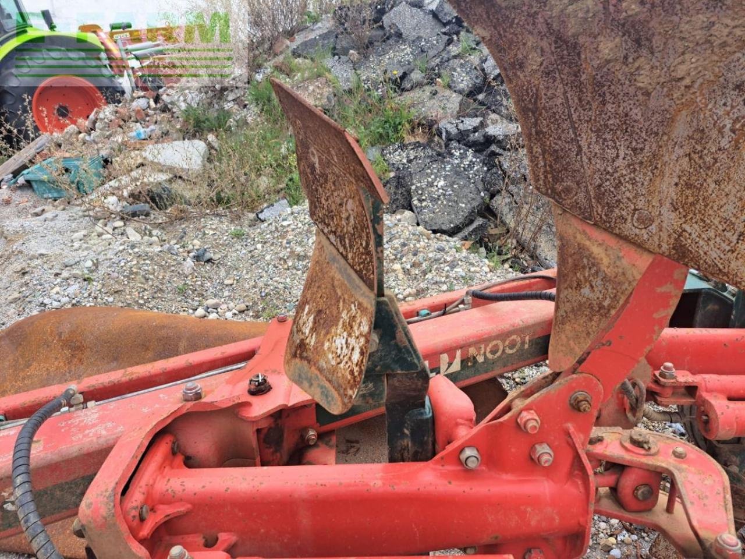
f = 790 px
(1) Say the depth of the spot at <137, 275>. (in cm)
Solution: I'd say 377.4 cm.
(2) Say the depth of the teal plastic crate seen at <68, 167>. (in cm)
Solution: I'd say 485.0 cm.
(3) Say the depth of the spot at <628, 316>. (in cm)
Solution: I'd say 221.5 cm.
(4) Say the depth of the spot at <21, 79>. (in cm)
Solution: I'd say 595.8 cm.
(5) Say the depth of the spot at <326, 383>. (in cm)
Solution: I'd say 230.2 cm.
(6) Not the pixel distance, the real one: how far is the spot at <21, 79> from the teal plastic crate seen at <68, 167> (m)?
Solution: Roughly 1.583 m in a straight line.
